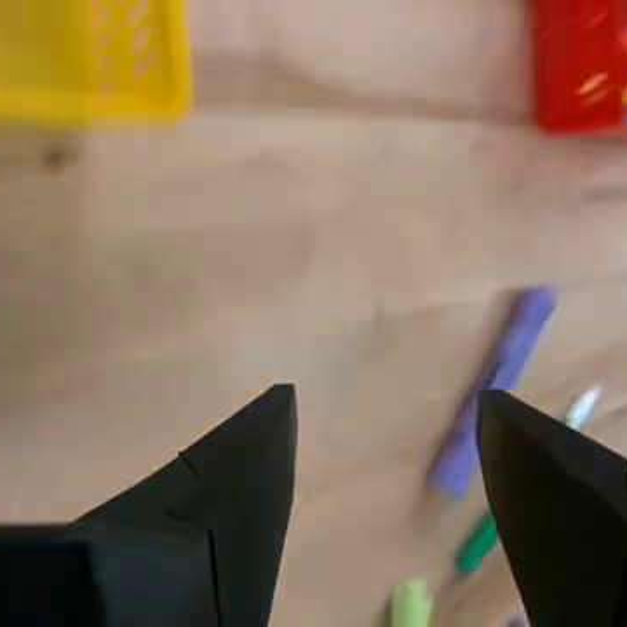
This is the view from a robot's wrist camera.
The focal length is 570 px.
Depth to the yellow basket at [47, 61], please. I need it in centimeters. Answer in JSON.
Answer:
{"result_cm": 17.4}
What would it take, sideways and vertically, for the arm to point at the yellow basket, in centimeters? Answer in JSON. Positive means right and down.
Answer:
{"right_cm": -10.3, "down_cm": -7.1}
